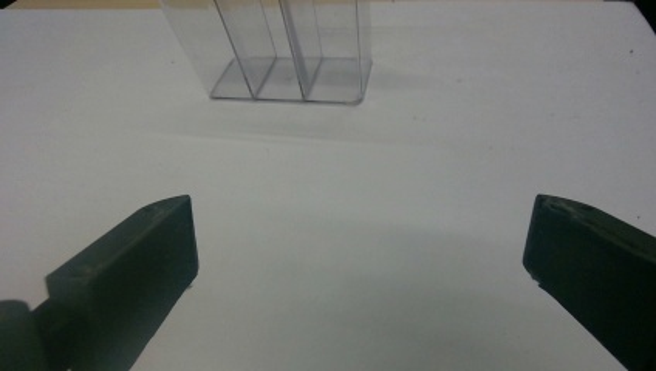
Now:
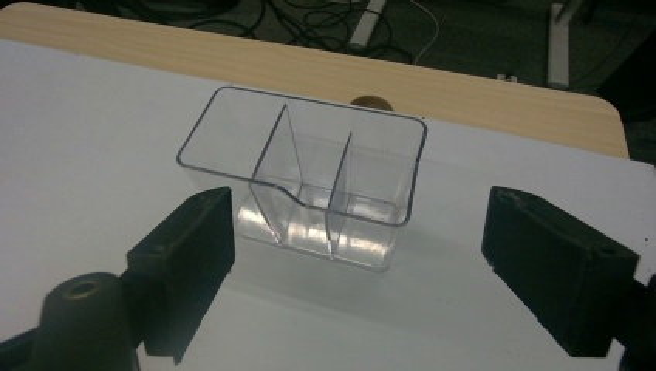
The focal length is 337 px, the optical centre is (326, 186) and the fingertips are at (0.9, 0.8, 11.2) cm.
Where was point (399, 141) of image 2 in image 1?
out of view
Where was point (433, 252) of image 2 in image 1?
[407, 85]
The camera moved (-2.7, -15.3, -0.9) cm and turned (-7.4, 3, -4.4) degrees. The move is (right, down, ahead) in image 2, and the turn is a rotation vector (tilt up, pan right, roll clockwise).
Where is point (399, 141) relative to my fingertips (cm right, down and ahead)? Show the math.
Match in image 1: out of view, so can't triangulate
Depth by eye ≈ 21.5 cm
Right of the camera = (x − centre x) × depth / focal length = (399 − 326) × 21.5 / 337 = 4.7 cm
Down from the camera = (y − centre y) × depth / focal length = (141 − 186) × 21.5 / 337 = -2.9 cm
Offset = (right, down, depth) − fingertips = (4.7, -2.9, 21.5) − (0.9, 0.8, 11.2) = (3.8, -3.7, 10.3) cm
Would closing now pinch that exact spot? no
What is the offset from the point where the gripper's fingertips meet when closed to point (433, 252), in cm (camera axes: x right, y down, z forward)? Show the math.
Match in image 1: (407, 85)
Lens distortion: small
Corrected for the turn = (407, 85) rotated by (7.4, -3, 4.4) degrees = (401, 43)
Shift in y = 43 − 252 = -209 px
Pixels from centre = 43 − 186 = -143 px
Depth = (focal length × move down − pixels from centre × move ahead) / shift = (337 × (-15.3) − (-143) × (-0.9)) / (-209) = (-5156.1 − 128.7) / (-209) = -5284.8 / (-209) = 25.3 cm
Right of the camera = (x − centre x) × depth / focal length = (433 − 326) × 25.3 / 337 = 8.0 cm
Down from the camera = (y − centre y) × depth / focal length = (252 − 186) × 25.3 / 337 = 5.0 cm
Offset = (right, down, depth) − fingertips = (8.0, 5.0, 25.3) − (0.9, 0.8, 11.2) = (7.1, 4.2, 14.1) cm
Would closing now pinch that exact spot? no
